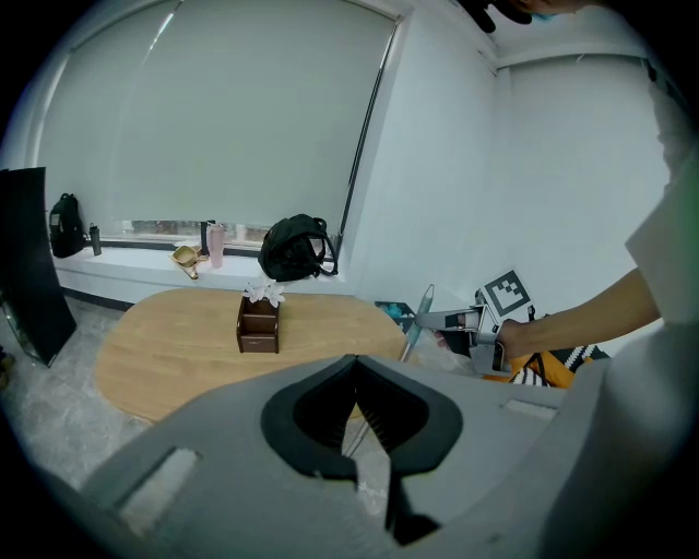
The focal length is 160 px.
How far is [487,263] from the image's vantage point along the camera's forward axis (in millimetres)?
1114

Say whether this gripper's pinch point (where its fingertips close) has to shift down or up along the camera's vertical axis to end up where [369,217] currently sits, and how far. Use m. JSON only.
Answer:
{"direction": "up", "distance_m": 0.383}

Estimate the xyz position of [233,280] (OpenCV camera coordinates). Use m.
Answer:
(-0.649, 0.021, 0.794)

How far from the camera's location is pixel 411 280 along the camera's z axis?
3.945 feet

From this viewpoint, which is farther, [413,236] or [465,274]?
[465,274]

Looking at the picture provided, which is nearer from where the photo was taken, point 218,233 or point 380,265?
point 218,233

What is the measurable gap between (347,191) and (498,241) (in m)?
1.208

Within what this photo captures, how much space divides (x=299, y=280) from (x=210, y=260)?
597 mm

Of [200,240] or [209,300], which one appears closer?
[209,300]

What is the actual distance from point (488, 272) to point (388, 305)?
0.879m

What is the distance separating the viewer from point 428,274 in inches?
48.98

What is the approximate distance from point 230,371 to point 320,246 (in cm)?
90.7

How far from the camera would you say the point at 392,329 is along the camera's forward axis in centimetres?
60.3

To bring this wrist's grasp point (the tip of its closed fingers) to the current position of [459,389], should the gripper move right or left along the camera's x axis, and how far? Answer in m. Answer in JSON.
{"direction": "right", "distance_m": 0.036}

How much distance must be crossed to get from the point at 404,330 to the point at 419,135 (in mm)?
1238

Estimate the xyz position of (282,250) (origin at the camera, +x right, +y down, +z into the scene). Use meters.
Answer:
(-0.342, -0.127, 0.775)

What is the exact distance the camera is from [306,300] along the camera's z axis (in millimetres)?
636

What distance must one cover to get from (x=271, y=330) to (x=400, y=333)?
442 millimetres

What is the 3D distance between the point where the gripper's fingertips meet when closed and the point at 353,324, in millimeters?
477

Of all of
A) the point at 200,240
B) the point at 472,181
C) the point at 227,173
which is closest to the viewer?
the point at 227,173

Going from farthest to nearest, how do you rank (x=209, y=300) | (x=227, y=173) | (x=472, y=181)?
(x=472, y=181), (x=227, y=173), (x=209, y=300)

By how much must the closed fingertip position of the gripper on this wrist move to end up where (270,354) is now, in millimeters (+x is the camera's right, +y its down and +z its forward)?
(-218, 149, 269)

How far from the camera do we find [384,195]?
870mm

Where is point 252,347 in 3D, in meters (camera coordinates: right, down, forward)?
(-0.248, 0.180, 0.360)

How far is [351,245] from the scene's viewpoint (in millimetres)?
992

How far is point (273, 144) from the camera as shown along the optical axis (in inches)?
29.52

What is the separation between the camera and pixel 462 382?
0.185ft
